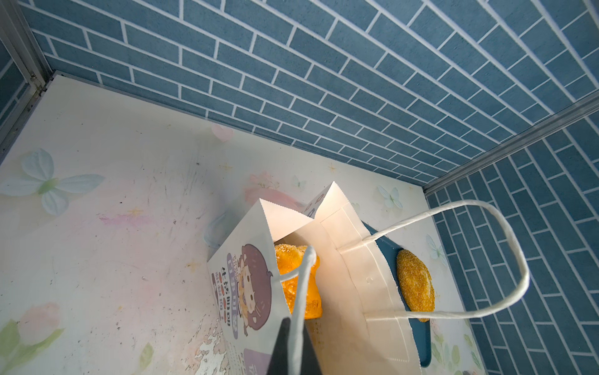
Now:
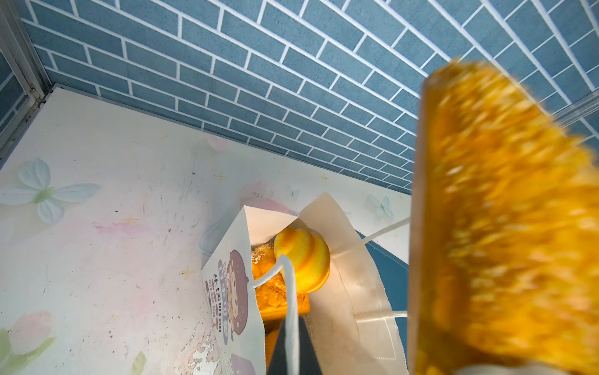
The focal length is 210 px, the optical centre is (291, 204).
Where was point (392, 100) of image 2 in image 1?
[405, 85]
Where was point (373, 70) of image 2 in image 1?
[387, 52]
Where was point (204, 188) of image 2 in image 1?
[209, 179]
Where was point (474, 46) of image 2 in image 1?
[497, 23]
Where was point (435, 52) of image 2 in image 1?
[455, 31]
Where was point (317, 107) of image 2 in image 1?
[326, 93]
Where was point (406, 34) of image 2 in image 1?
[424, 11]
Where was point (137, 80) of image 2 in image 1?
[138, 66]
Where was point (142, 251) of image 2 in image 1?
[147, 242]
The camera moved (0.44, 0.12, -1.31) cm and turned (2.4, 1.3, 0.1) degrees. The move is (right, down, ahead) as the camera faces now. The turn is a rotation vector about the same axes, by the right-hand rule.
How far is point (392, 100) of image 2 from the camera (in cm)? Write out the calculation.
In image 1: (405, 85)
Lens distortion: small, but non-square pixels can throw off triangulation
Depth ≈ 52.9 cm
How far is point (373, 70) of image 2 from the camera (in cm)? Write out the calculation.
In image 1: (387, 52)
Lens distortion: small, but non-square pixels can throw off triangulation
Depth ≈ 46.1 cm
